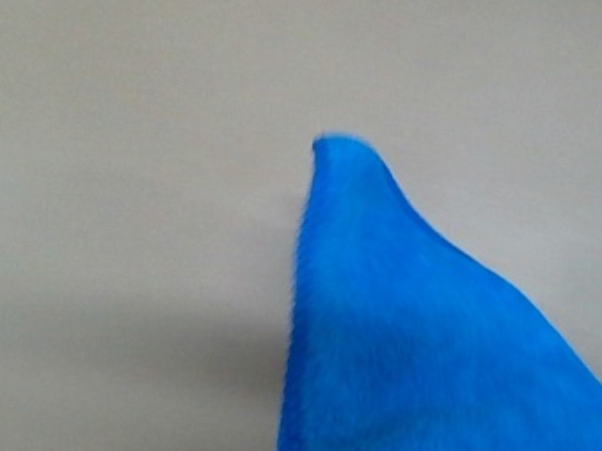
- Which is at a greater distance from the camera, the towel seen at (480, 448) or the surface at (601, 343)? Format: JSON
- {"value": "surface at (601, 343)"}
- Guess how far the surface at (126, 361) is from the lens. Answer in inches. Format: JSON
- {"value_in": 13.9}
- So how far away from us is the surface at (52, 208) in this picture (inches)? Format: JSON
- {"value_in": 14.4}
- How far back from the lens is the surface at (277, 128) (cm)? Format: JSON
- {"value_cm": 35.6}
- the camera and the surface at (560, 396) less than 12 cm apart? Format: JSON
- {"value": false}
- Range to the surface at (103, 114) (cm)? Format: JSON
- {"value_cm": 36.8}
